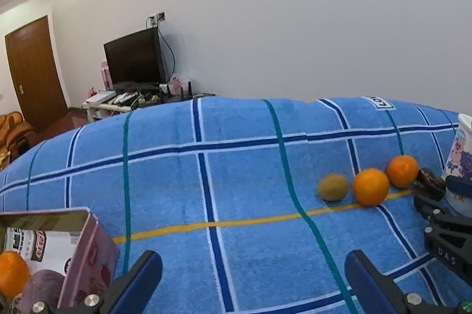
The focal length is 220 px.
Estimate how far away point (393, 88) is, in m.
0.854
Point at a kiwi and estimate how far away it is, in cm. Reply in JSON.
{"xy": [332, 187], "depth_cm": 19.3}
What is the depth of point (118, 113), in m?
1.445
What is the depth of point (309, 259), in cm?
15.8
